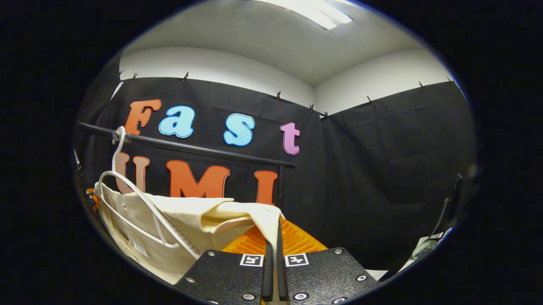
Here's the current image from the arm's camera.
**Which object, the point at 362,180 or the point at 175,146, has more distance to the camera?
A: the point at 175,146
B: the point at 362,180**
B

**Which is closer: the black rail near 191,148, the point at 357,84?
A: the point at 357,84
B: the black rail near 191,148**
B

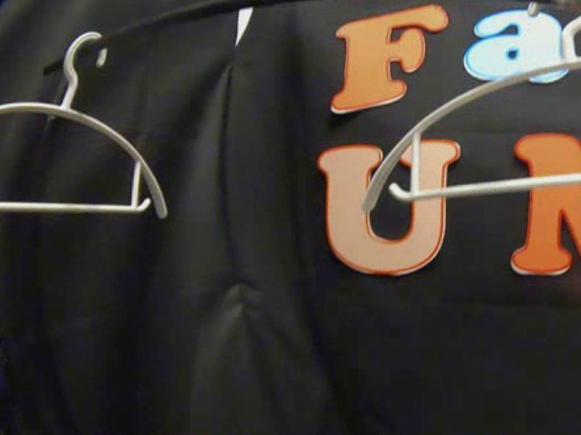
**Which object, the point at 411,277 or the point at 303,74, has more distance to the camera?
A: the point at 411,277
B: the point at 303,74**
B

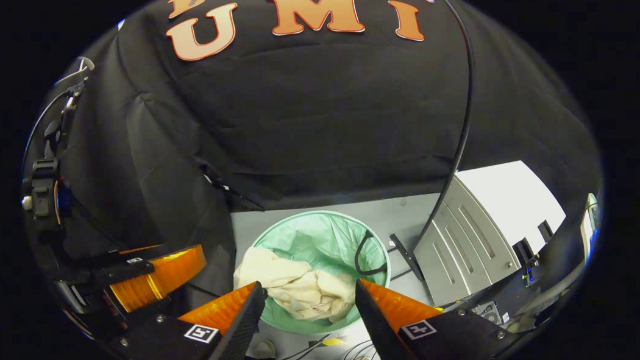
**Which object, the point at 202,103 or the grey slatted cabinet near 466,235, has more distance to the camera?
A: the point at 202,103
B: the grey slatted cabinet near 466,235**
A

